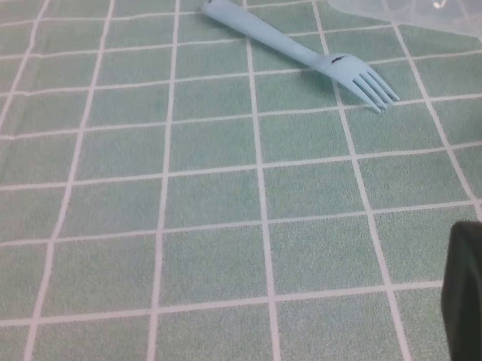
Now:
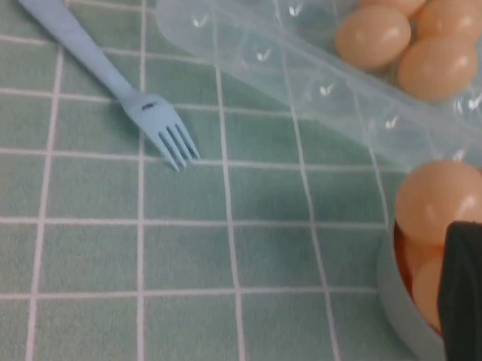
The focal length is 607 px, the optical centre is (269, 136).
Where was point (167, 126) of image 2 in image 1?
[360, 73]
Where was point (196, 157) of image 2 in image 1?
[396, 99]
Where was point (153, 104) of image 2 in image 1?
[341, 57]
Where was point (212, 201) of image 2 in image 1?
[423, 131]
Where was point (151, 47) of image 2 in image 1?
[327, 25]
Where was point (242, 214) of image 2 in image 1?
[459, 138]
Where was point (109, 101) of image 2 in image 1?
[299, 70]
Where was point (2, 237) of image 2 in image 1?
[226, 182]
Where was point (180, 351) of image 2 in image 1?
[427, 260]
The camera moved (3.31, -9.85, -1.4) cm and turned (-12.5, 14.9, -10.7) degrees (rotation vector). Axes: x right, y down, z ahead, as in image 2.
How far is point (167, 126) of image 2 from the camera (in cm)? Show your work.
Match in image 1: (360, 73)
Lens distortion: small
Corrected for the turn = (360, 73) rotated by (12.5, -14.9, 10.7) degrees = (225, -61)
Parallax in y = -61 - 126 = -187 px
Pixels from centre = -61 - 136 = -197 px
Depth = (focal length * move down - pixels from centre * move ahead) / parallax = (607 * (-9.85) - (-197) * (-1.4)) / (-187) = (-5978.95 - 275.8) / (-187) = -6254.75 / (-187) = 33.4 cm
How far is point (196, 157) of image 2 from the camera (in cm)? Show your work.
Match in image 1: (396, 99)
Lens distortion: small
Corrected for the turn = (396, 99) rotated by (12.5, -14.9, 10.7) degrees = (255, -25)
Parallax in y = -25 - 157 = -182 px
Pixels from centre = -25 - 136 = -161 px
Depth = (focal length * move down - pixels from centre * move ahead) / parallax = (607 * (-9.85) - (-161) * (-1.4)) / (-182) = (-5978.95 - 225.4) / (-182) = -6204.35 / (-182) = 34.1 cm
